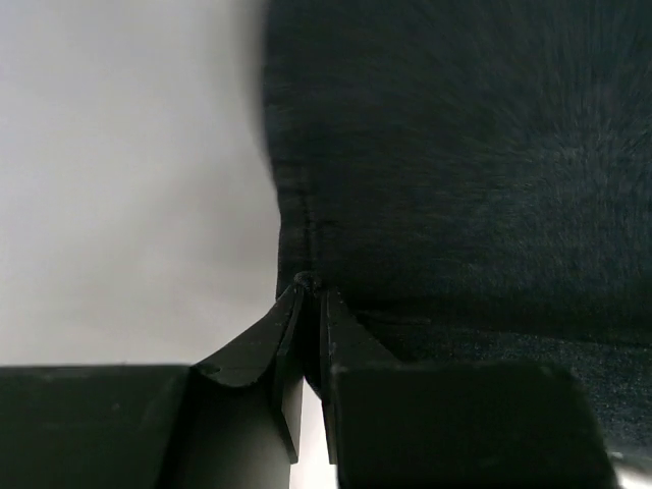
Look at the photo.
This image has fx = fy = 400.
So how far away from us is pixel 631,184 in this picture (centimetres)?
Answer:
~14.0 cm.
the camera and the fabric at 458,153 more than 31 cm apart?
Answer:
No.
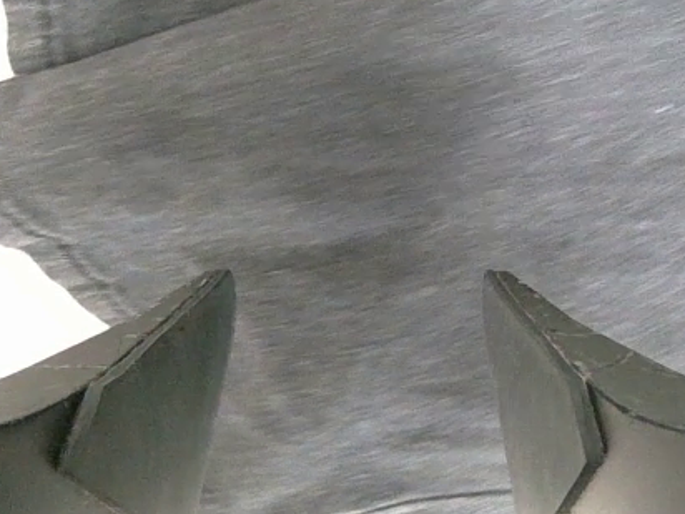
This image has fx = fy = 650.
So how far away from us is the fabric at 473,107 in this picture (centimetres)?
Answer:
~14.8 cm.
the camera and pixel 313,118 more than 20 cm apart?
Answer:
No.
